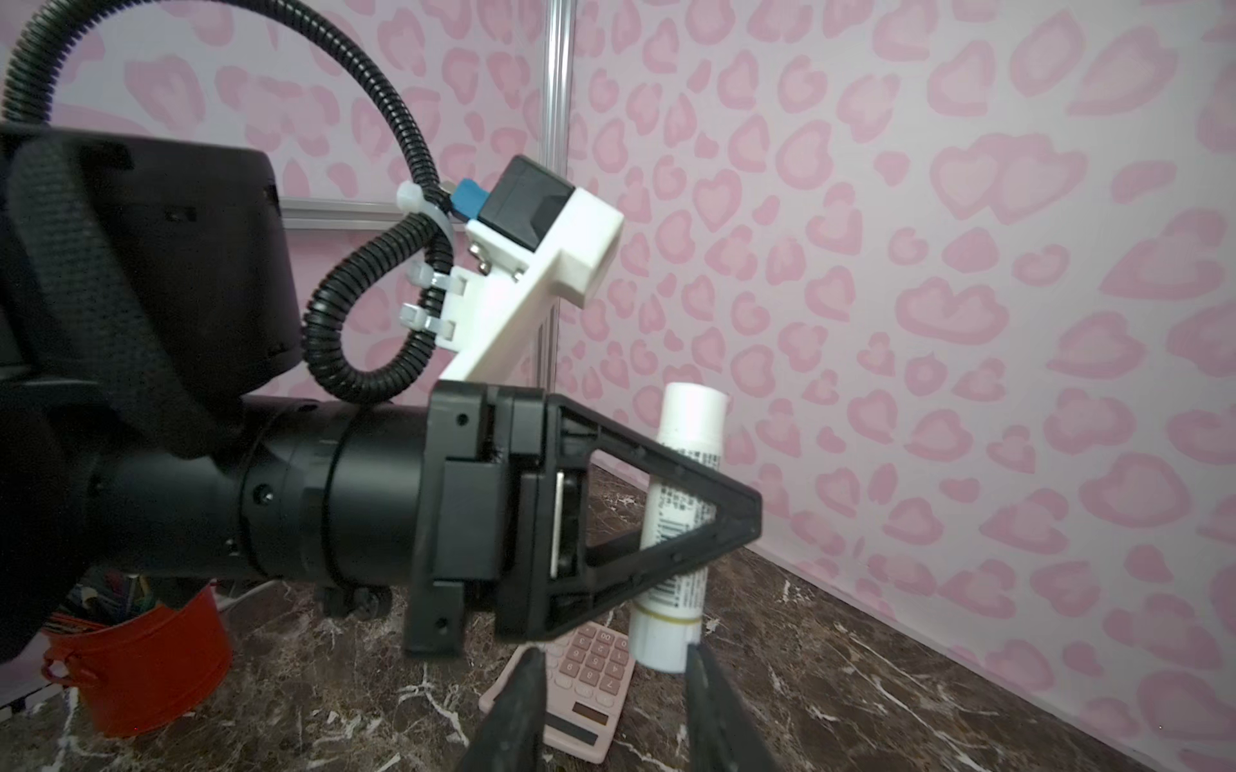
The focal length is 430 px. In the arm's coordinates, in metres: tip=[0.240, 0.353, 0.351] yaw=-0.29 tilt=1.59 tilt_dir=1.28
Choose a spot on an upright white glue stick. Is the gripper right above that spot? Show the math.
Upright white glue stick: at (683, 509)
Going straight down, the gripper lands: below the image
Offset right in the image ≈ 0.025 m
Offset up in the image ≈ 0.052 m
Image right, in the arm's axes = (cos(yaw), sin(yaw)) = (cos(-0.29), sin(-0.29)) = (0.958, -0.286)
Image up, in the arm's axes = (-sin(yaw), cos(yaw)) = (0.286, 0.958)
Move = offset right · image right + offset up · image up = 0.025 · (0.958, -0.286) + 0.052 · (0.286, 0.958) = (0.039, 0.043) m
Goal = tip + move = (0.240, 0.353) + (0.039, 0.043) = (0.279, 0.396) m
Distance to move = √(0.039² + 0.043²) = 0.058 m
Lined up (within 0.02 m)? 0.058 ≥ 0.02, so no
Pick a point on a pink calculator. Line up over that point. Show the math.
Pink calculator: at (588, 674)
Going straight down, the gripper lands: below the image
Offset right in the image ≈ 0.005 m
Offset up in the image ≈ 0.209 m
Image right, in the arm's axes = (cos(yaw), sin(yaw)) = (cos(-0.29), sin(-0.29)) = (0.958, -0.286)
Image up, in the arm's axes = (-sin(yaw), cos(yaw)) = (0.286, 0.958)
Move = offset right · image right + offset up · image up = 0.005 · (0.958, -0.286) + 0.209 · (0.286, 0.958) = (0.065, 0.199) m
Goal = tip + move = (0.240, 0.353) + (0.065, 0.199) = (0.305, 0.552) m
Distance to move = √(0.065² + 0.199²) = 0.209 m
Lined up before the move (within 0.02 m)? 0.209 ≥ 0.02, so no
